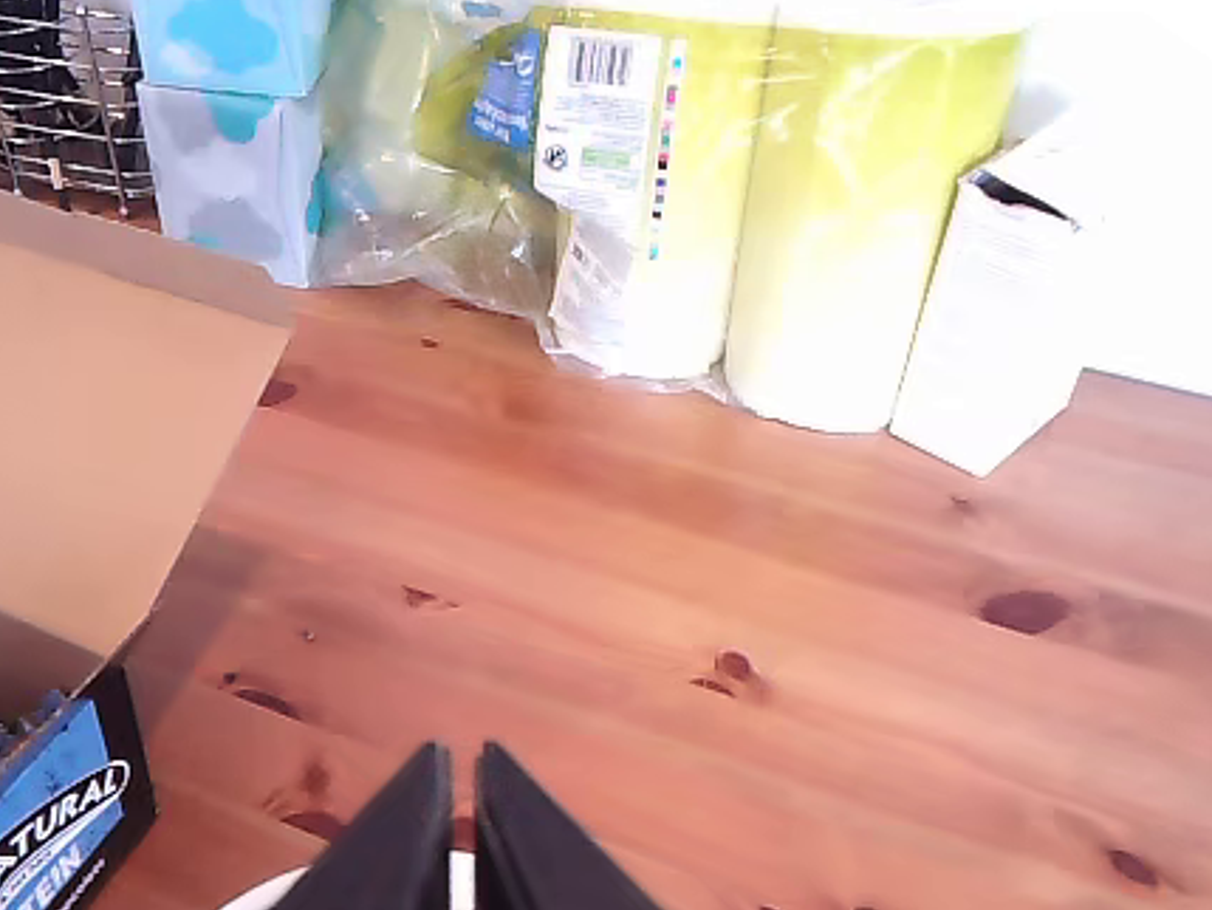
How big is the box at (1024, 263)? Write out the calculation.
Actual span ≈ 17.4 cm
Edges: (966, 468), (1065, 120)
Apparent span = √((1065 - 966)² + (468 - 120)²) = 362 px
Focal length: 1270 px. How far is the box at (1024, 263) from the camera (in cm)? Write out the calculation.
Depth = focal length × actual span / apparent span = 1270 × 17.4 / 362 = 61.0 cm
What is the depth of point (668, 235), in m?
0.65
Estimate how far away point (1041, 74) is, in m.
0.64
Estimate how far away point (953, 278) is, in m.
0.62
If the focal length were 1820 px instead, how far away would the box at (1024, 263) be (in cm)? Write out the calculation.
Depth = focal length × actual span / apparent span = 1820 × 17.4 / 362 = 87.5 cm
